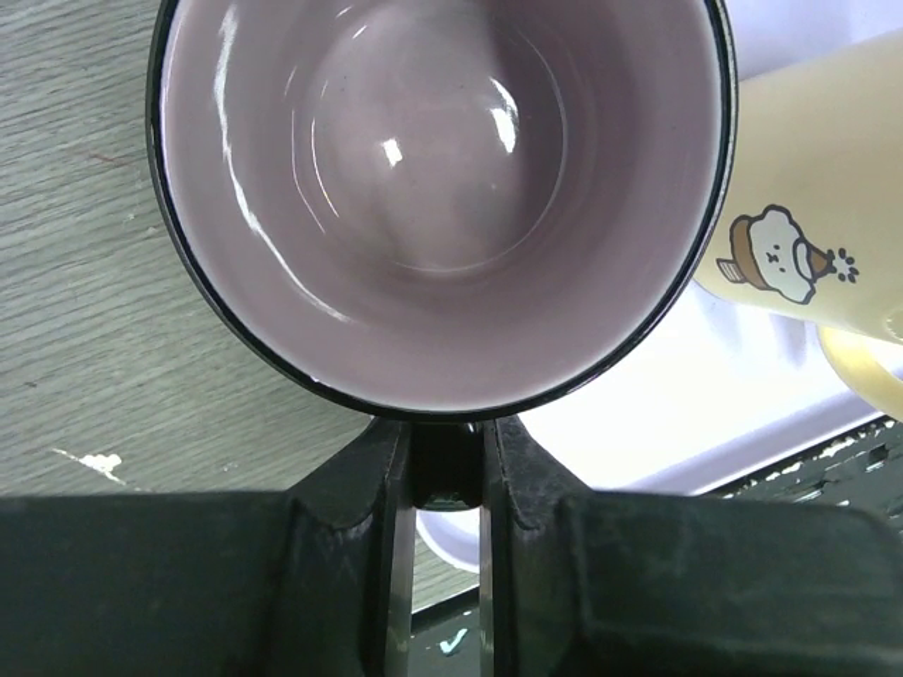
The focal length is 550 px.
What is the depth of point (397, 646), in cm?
8.7
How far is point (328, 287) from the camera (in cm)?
10.9
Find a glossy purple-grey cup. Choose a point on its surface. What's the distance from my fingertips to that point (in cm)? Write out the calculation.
Where the fingertips would meet: at (443, 403), depth ≈ 14.9 cm
Glossy purple-grey cup: at (443, 205), depth ≈ 13.1 cm
Ahead = object depth − fingertip depth = 13.1 − 14.9 = -1.8 cm
Right of the fingertips ≈ 0.0 cm
Down from the fingertips ≈ -4.9 cm
Total distance = √(ahead² + right² + down²) = √((-1.8)² + 0.0² + (-4.9)²) = 5.2 cm
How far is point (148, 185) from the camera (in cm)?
15.8
